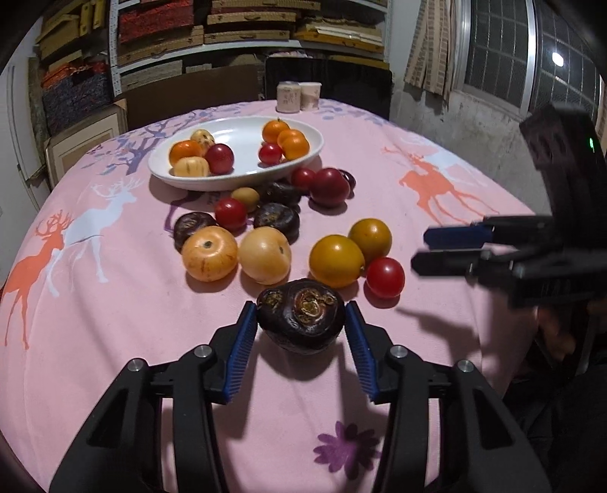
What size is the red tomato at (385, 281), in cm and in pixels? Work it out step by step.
Real size: about 3.1 cm
Edges: (385, 256), (385, 300)
Size in the image = 300 - 256 = 44 px
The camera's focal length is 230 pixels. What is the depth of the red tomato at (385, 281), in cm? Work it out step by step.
Depth = focal length * real size / size in the image = 230 * 3.1 / 44 = 16.2 cm
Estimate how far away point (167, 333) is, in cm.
13.2
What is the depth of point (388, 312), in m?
0.153
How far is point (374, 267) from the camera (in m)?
0.159
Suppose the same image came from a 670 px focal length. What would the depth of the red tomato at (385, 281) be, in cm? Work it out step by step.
Depth = focal length * real size / size in the image = 670 * 3.1 / 44 = 47.2 cm
